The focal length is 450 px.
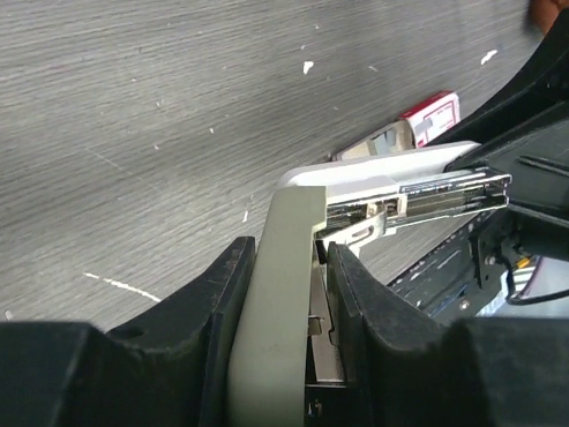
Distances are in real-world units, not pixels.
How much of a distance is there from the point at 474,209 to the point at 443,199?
1.9 centimetres

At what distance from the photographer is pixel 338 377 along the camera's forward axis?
0.09m

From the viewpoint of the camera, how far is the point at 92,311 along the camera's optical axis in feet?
0.77

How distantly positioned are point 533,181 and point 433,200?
66mm

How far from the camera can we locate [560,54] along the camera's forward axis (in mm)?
218

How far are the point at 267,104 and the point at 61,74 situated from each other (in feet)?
0.39

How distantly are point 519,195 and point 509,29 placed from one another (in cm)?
31.8

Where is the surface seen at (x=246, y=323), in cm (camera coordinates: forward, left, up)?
(9.5, 0.8, -2.3)

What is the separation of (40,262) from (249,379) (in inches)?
6.79

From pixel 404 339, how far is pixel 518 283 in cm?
53.2

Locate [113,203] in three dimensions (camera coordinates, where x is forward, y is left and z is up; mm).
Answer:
(232, 87, 5)

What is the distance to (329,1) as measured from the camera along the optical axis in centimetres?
29.7

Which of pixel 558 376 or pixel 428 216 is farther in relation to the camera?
pixel 428 216

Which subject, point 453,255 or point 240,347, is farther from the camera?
point 453,255

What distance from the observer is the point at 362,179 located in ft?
0.59

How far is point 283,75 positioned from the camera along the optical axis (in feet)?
0.93

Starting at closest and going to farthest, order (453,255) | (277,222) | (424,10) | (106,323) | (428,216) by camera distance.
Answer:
(277,222)
(428,216)
(106,323)
(424,10)
(453,255)

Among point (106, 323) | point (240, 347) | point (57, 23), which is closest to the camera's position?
point (240, 347)

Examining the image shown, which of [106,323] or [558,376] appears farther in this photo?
[106,323]

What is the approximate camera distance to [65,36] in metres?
0.20

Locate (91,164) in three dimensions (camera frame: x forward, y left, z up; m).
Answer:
(0.223, 0.094, 0.024)

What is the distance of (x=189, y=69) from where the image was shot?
0.24 meters

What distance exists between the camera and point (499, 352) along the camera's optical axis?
3.4cm
